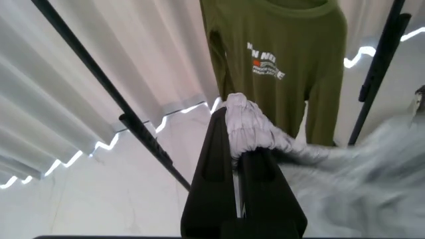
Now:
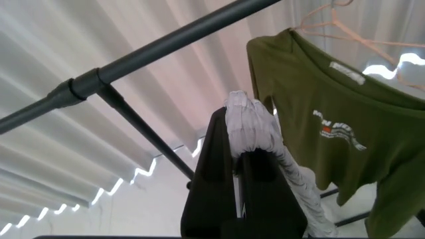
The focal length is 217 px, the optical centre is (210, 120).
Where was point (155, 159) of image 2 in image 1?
[118, 133]
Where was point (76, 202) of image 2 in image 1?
[26, 172]
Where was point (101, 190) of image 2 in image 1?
[57, 161]
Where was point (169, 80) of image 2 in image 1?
[133, 44]
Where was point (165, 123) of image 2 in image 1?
[127, 91]
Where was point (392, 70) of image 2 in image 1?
[354, 62]
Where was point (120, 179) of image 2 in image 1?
[79, 151]
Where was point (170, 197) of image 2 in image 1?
[129, 171]
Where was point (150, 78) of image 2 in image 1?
[113, 39]
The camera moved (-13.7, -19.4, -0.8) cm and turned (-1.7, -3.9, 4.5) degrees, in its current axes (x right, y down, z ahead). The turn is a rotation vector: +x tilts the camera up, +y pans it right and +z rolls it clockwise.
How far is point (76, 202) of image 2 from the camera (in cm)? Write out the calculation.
Match in image 1: (26, 172)
Lens distortion: small
With the camera's turn undone = (26, 172) rotated by (1.7, 3.9, -4.5) degrees = (55, 176)
Shift in y = 176 − 202 = -26 px
Pixels from centre = 176 − 120 = 56 px
Depth = (focal length × move down − pixels from centre × move ahead) ÷ shift = (217 × (-19.4) − 56 × (-0.8)) ÷ (-26) = (-4209.8 − (-44.8)) ÷ (-26) = -4165 ÷ (-26) = 160.2 cm
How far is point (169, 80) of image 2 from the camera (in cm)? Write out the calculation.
Match in image 1: (133, 44)
Lens distortion: small
With the camera's turn undone = (133, 44) rotated by (1.7, 3.9, -4.5) degrees = (143, 44)
Shift in y = 44 − 80 = -36 px
Pixels from centre = 44 − 120 = -76 px
Depth = (focal length × move down − pixels from centre × move ahead) ÷ shift = (217 × (-19.4) − (-76) × (-0.8)) ÷ (-36) = (-4209.8 − 60.8) ÷ (-36) = -4270.6 ÷ (-36) = 118.6 cm
